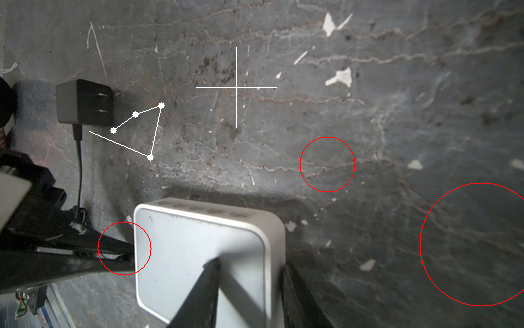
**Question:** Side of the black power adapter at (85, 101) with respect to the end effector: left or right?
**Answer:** left

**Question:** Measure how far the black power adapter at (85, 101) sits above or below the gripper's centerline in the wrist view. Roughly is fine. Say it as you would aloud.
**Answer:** up: sixty-two millimetres

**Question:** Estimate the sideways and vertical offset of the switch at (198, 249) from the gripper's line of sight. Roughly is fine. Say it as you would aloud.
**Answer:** left: twenty-eight millimetres, up: five millimetres

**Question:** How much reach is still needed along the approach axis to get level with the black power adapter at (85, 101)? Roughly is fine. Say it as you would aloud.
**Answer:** one hundred three millimetres

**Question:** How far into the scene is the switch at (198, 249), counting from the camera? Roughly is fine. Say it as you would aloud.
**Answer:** ninety-nine millimetres

